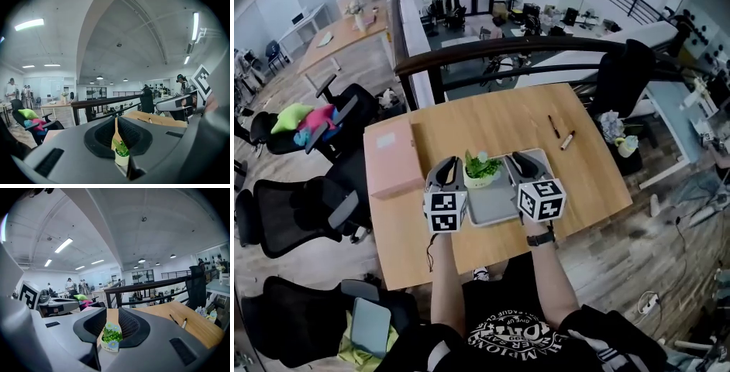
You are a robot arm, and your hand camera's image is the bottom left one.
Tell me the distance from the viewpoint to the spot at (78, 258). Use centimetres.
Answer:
Approximately 461.7 centimetres
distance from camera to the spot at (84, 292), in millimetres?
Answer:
Approximately 5120 millimetres
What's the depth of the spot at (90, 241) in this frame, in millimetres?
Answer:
Approximately 2813 millimetres
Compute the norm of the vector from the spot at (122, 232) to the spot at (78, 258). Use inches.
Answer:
Approximately 178.4 inches
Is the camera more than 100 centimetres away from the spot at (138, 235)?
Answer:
Yes
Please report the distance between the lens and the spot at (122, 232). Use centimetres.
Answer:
Approximately 234.8 centimetres
